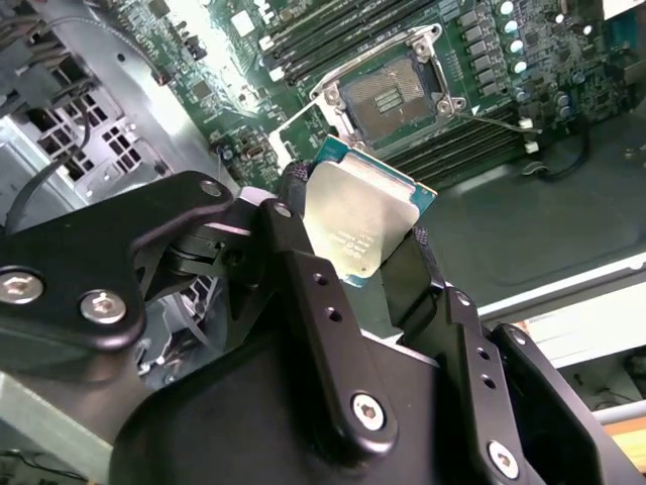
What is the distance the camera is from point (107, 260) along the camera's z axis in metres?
0.070

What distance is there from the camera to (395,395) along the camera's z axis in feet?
0.259

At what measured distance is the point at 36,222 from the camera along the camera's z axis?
0.277 metres

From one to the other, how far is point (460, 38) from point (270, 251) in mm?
254

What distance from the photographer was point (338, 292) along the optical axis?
3.38 inches

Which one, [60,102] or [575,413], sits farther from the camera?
[60,102]

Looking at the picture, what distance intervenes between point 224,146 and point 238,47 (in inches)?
3.03

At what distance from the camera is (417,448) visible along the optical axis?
7.0 cm

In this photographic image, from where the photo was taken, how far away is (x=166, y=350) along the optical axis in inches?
12.59

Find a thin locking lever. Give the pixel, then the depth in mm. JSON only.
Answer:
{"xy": [493, 119], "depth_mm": 304}

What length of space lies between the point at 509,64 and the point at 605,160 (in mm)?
95

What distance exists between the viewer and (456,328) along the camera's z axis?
102mm

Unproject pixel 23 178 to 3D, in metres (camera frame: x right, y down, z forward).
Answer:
(-0.195, -0.041, 0.258)

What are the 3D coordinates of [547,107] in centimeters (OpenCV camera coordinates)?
(17.1, -10.1, 30.0)

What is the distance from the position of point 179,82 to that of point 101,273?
27.4 centimetres

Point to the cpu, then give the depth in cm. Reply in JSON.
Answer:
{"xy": [358, 217], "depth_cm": 14.8}

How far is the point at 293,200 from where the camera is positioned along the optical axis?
12.7cm

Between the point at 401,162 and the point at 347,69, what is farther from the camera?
the point at 401,162

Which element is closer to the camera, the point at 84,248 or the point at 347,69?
the point at 84,248
